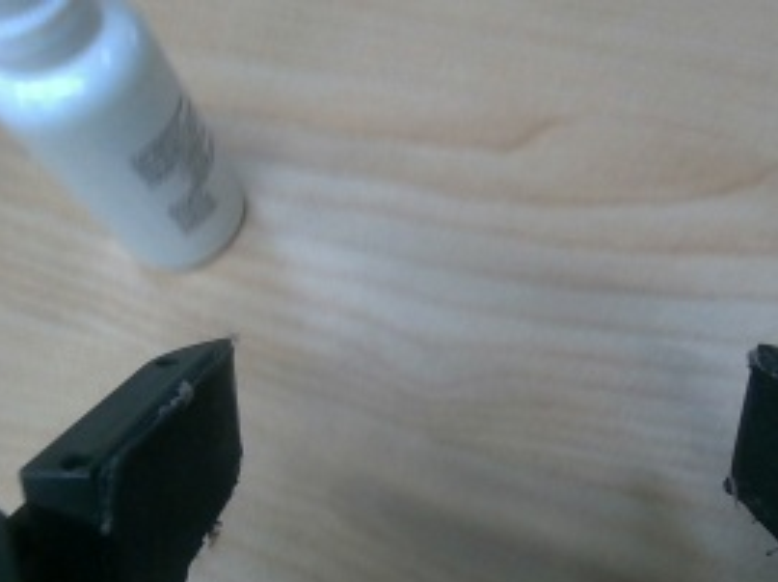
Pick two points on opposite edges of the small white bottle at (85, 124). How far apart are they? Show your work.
Actual span ~ 2.8 cm
Opposite edges: (34, 156), (173, 73)
Span in pixels = sqrt((173 - 34)**2 + (156 - 73)**2) = 162 px
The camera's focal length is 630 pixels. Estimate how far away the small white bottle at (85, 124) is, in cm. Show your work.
Depth = focal length * actual span / span in pixels = 630 * 2.8 / 162 = 10.9 cm
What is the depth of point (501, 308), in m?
0.135
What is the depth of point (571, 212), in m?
0.143
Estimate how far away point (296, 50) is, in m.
0.172
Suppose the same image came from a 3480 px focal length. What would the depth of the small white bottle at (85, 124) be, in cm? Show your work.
Depth = focal length * actual span / span in pixels = 3480 * 2.8 / 162 = 60.1 cm
